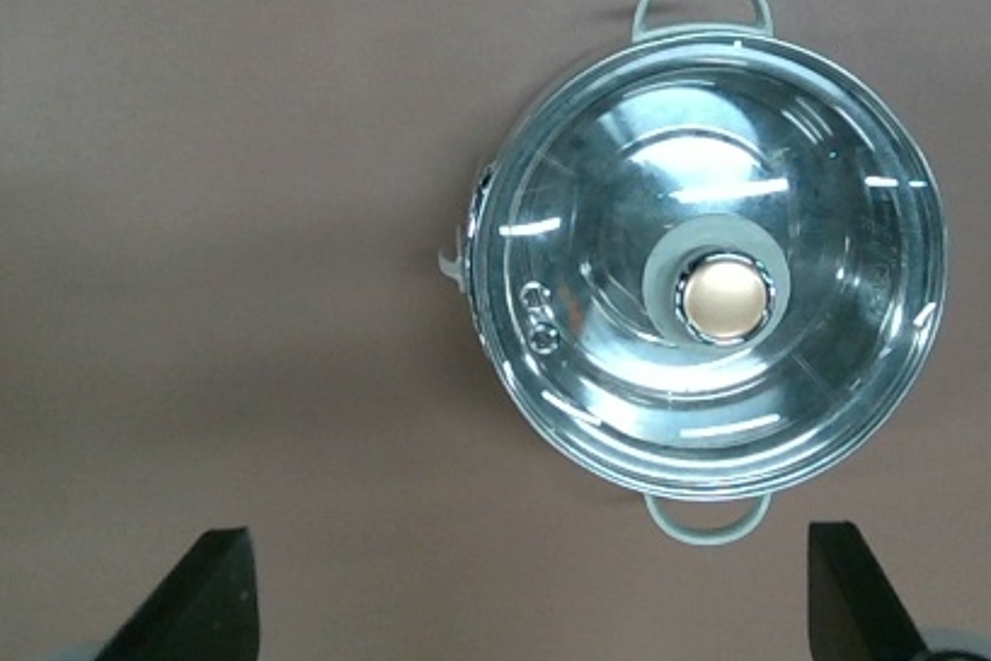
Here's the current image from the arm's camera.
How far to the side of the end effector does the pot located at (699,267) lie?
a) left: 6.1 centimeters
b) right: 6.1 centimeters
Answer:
b
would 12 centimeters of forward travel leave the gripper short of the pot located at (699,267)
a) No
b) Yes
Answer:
b
